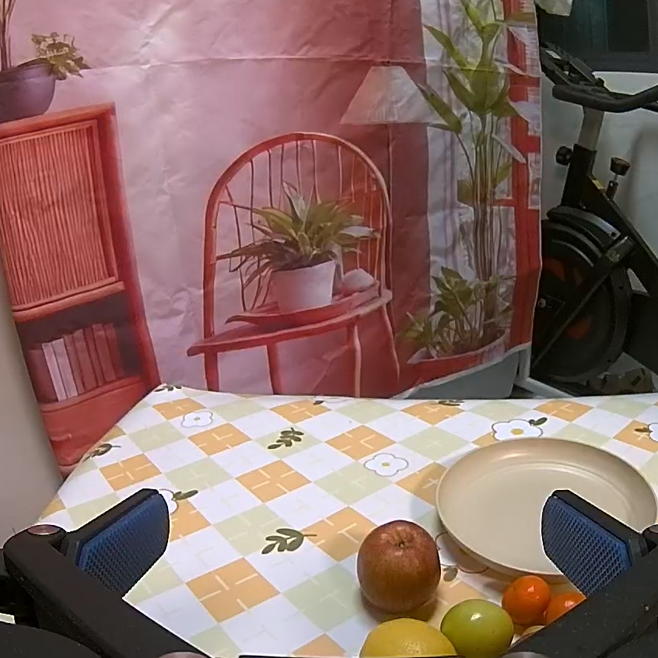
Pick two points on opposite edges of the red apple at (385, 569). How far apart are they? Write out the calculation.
Actual span: about 6.0 cm
Edge pixels: (356, 571), (441, 568)
Span in pixels = sqrt((441 - 356)^2 + (571 - 568)^2) = 85 px
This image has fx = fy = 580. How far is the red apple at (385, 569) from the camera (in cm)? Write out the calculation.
Distance = focal length * actual span / span in pixels = 580 * 6.0 / 85 = 40.9 cm
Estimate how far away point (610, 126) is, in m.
1.56
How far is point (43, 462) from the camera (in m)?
1.15
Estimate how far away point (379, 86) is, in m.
1.06
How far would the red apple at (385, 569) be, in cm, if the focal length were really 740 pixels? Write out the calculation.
Distance = focal length * actual span / span in pixels = 740 * 6.0 / 85 = 52.2 cm
